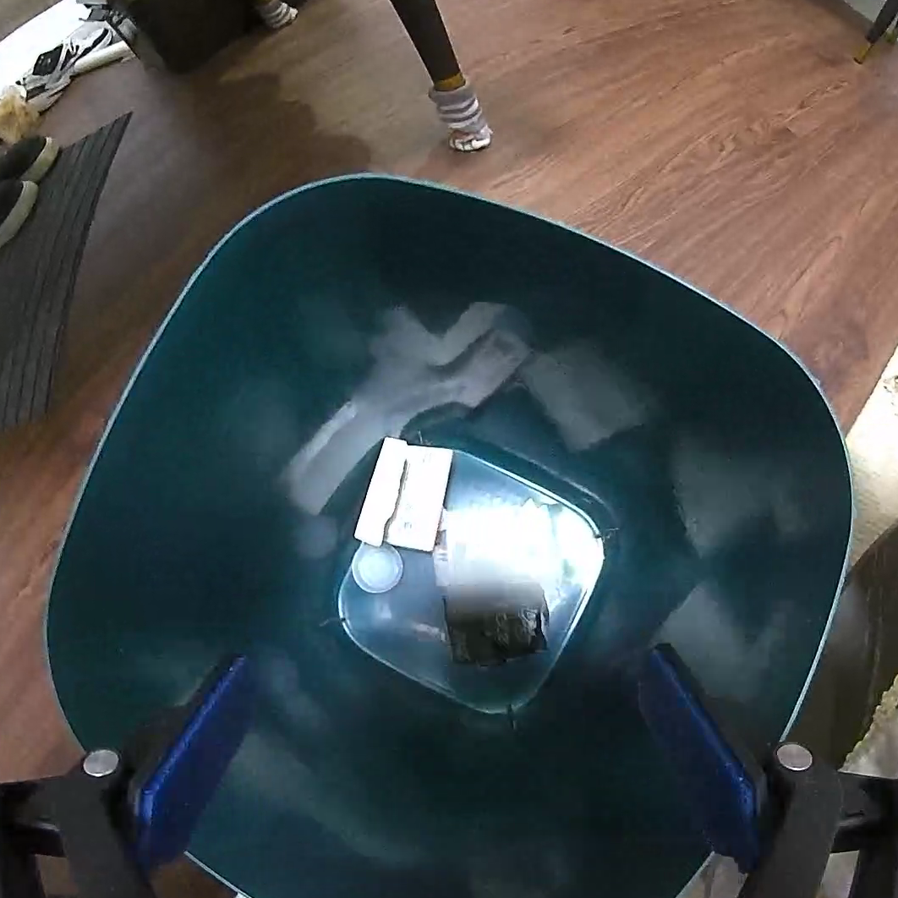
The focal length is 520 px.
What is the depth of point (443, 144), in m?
0.474
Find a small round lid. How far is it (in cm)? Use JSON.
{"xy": [378, 572], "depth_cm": 39.9}
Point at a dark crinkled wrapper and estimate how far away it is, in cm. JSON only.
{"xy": [498, 626], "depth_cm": 37.1}
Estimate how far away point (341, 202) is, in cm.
15.6
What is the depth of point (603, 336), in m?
0.183
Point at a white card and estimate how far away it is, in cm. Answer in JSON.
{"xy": [405, 500], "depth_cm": 36.8}
